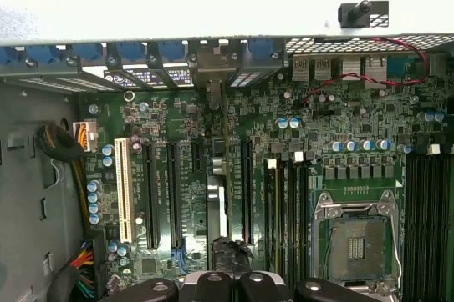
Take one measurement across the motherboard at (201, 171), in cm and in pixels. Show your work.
Actual span ≈ 27.7 cm
Edge pixels: (86, 168), (410, 179)
Span in the image = √((410 - 86)² + (179 - 168)²) = 324 px
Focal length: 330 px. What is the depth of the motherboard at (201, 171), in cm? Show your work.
Depth = focal length · actual span / span in the image = 330 · 27.7 / 324 = 28.2 cm
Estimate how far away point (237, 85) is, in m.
0.251
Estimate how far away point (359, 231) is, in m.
0.286
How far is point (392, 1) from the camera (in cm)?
12.5
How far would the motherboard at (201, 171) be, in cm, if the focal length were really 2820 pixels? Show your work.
Depth = focal length · actual span / span in the image = 2820 · 27.7 / 324 = 241.1 cm
